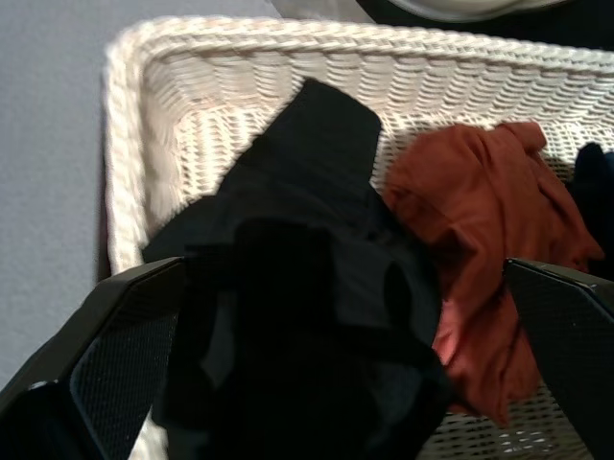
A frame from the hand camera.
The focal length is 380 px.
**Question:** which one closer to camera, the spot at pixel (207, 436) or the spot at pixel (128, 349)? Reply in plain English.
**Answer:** The spot at pixel (128, 349).

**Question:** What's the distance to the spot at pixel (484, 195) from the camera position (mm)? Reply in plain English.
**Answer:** Roughly 233 millimetres from the viewpoint.

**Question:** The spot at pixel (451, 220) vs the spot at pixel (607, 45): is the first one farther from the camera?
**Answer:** No.

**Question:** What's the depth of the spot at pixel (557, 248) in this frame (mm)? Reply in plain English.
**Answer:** Maybe 235 millimetres.

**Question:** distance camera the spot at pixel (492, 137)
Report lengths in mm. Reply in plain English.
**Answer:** Looks like 251 millimetres.

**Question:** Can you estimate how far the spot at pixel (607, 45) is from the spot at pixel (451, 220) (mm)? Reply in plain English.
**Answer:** That's roughly 224 millimetres.

